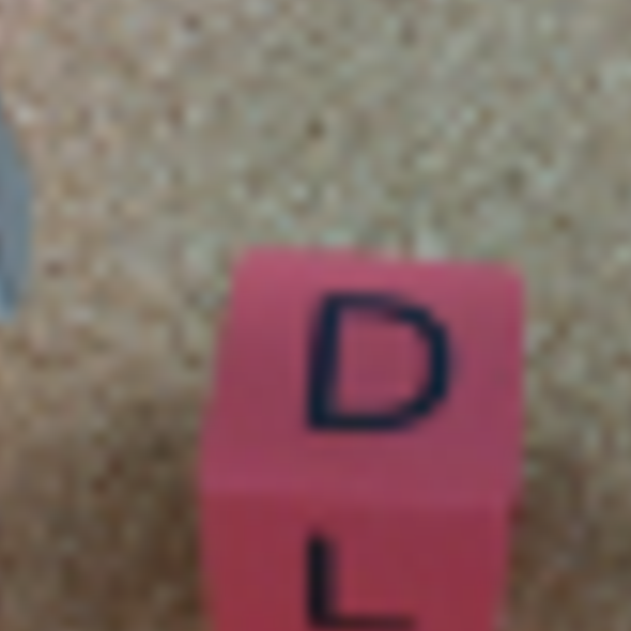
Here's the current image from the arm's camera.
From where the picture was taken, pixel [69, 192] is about 243 mm away.
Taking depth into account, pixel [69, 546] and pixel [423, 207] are 73 mm apart.
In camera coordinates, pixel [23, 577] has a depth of 204 mm.
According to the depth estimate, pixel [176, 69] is 260 mm from the camera.
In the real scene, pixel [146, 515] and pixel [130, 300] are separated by 35 mm, point to point.
